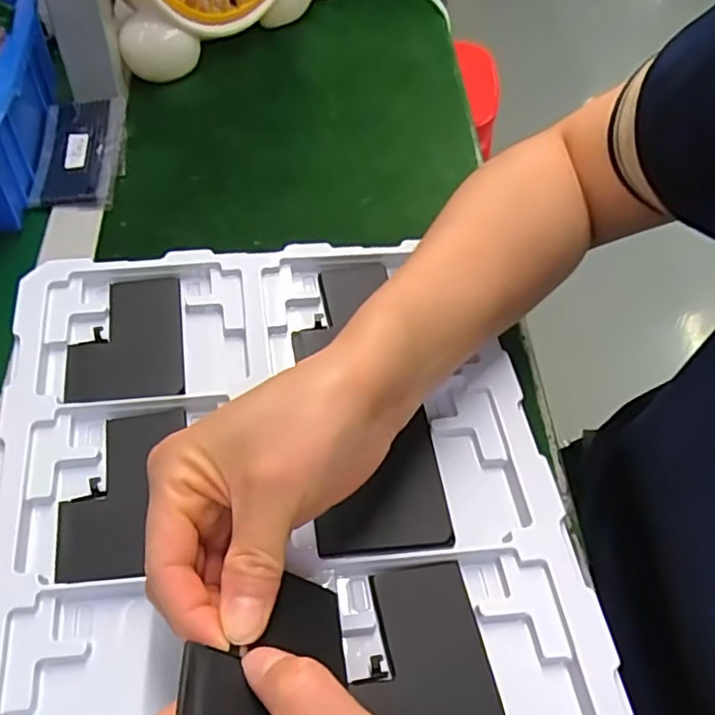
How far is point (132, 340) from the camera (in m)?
0.361
